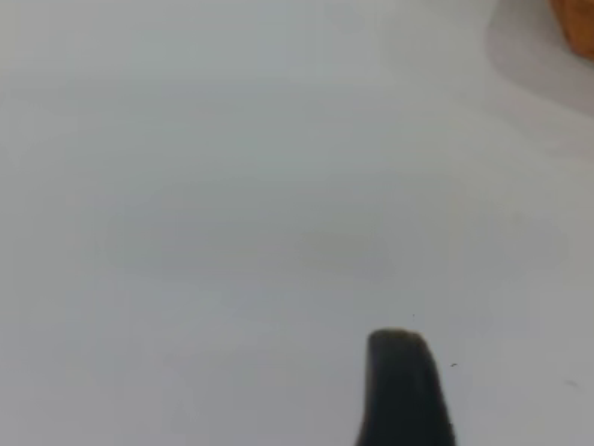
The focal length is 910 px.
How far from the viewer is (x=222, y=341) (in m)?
0.493

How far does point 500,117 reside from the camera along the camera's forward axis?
1.800 ft

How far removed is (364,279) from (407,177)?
0.224 feet

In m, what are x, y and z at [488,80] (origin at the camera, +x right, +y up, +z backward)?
(0.116, 0.087, -0.559)

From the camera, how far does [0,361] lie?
0.488 m

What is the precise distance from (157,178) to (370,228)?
0.127 metres

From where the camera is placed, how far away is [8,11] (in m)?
0.581

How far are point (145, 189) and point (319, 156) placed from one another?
10.3 cm

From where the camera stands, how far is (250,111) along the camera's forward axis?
550 millimetres

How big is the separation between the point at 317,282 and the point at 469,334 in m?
0.085

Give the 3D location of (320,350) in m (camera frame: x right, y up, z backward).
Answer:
(0.013, -0.068, -0.491)

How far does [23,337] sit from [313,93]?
220 mm

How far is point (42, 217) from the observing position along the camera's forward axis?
1.713 ft

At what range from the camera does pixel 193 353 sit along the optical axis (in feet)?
1.607

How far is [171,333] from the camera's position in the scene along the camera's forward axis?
495 mm

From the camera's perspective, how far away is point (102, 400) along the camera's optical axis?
1.575 feet

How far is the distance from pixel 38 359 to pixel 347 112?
0.227m

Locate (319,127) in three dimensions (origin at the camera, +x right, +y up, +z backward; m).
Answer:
(0.013, 0.057, -0.546)
